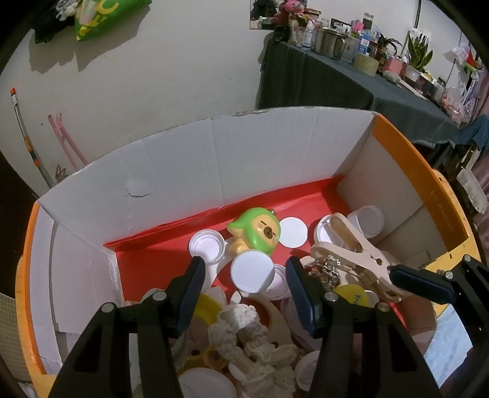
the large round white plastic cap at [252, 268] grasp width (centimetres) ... 3.0
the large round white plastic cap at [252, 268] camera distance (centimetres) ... 12.5
